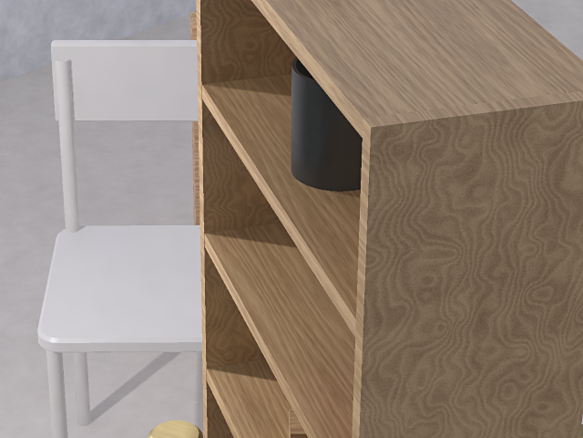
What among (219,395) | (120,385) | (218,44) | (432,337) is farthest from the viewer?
(120,385)

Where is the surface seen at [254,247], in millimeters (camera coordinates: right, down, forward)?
(-34, 26, 1514)

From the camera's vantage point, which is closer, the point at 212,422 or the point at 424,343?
the point at 424,343

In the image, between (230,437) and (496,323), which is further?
(230,437)

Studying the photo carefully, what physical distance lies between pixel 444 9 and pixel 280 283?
0.345m

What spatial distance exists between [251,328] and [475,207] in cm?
37.1

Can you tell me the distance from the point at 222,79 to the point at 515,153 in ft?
1.480

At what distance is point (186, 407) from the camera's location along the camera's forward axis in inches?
136.99

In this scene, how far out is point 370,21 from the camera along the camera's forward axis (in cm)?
119.3

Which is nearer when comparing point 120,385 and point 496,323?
point 496,323

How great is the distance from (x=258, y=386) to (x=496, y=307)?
19.47 inches

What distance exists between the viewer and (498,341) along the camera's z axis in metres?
1.146

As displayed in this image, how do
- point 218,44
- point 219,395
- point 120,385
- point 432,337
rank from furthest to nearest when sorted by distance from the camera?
point 120,385, point 219,395, point 218,44, point 432,337

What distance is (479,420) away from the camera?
1.175 meters

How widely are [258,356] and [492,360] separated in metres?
0.501

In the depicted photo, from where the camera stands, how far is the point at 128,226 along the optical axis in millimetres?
3221

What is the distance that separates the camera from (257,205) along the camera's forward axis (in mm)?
1541

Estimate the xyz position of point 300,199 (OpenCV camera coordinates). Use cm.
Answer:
(0.7, -1.5, 127.4)

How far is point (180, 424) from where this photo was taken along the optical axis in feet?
5.188

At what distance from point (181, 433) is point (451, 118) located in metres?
0.621

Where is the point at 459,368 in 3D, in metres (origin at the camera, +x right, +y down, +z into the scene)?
(0.118, 0.104, 1.147)

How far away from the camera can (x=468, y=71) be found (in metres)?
1.115

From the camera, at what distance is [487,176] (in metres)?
1.079
